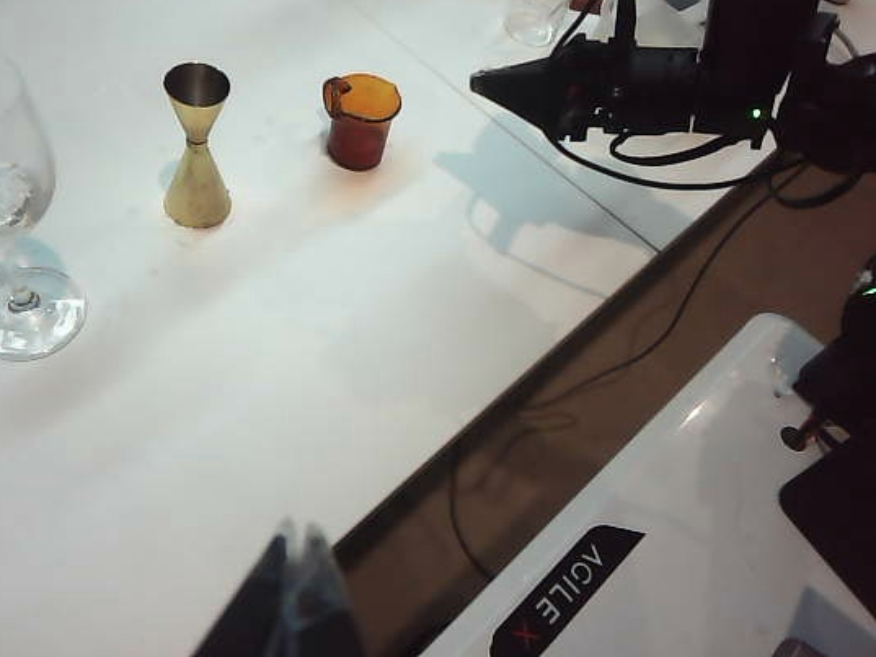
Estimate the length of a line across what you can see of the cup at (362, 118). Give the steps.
Actual size ≈ 8.1 cm
Edges: (362, 74), (362, 170)
Apparent size = 170 - 74 = 96 px
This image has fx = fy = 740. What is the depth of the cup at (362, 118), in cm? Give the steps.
Depth = focal length * actual size / apparent size = 740 * 8.1 / 96 = 62.4 cm
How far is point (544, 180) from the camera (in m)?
0.679
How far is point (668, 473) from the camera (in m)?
0.529
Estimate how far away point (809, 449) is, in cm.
56.2
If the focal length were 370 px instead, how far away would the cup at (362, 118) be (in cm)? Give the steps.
Depth = focal length * actual size / apparent size = 370 * 8.1 / 96 = 31.2 cm
